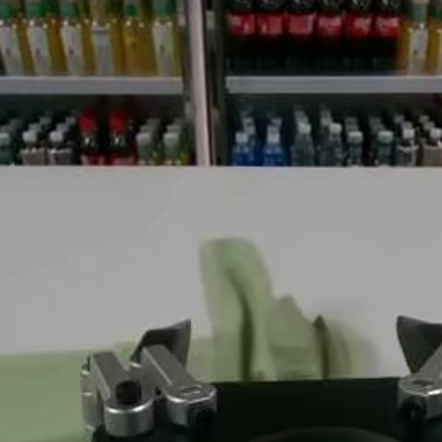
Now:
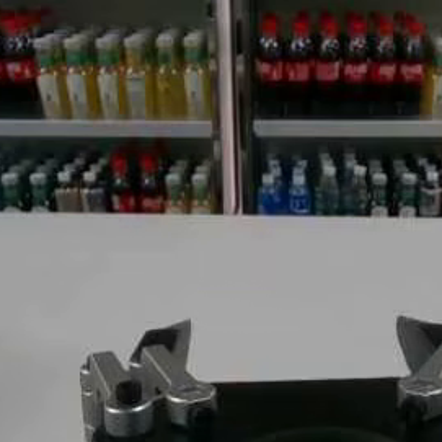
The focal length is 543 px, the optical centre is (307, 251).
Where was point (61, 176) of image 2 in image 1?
[26, 136]
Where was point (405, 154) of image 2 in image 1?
[381, 111]
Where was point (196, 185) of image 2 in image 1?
[168, 144]
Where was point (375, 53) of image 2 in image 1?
[350, 5]
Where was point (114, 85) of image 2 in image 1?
[79, 39]
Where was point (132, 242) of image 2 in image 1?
[99, 197]
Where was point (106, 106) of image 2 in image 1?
[71, 62]
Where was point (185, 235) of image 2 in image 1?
[153, 190]
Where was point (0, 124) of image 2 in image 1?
out of view
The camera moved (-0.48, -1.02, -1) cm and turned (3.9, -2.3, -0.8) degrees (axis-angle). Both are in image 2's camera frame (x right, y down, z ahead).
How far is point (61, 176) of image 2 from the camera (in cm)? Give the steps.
Match in image 1: (26, 136)
Lens distortion: small
Without the rotation = (26, 136) rotated by (-3.9, 2.3, 0.8) degrees = (58, 172)
Parallax in y = 172 - 176 = -4 px, too small to triangulate
Depth ~ 143.6 cm
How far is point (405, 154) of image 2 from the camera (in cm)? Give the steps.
Match in image 1: (381, 111)
Lens distortion: small
Without the rotation = (381, 111) rotated by (-3.9, 2.3, 0.8) degrees = (404, 150)
Parallax in y = 150 - 154 = -4 px, too small to triangulate
Depth ~ 164.9 cm
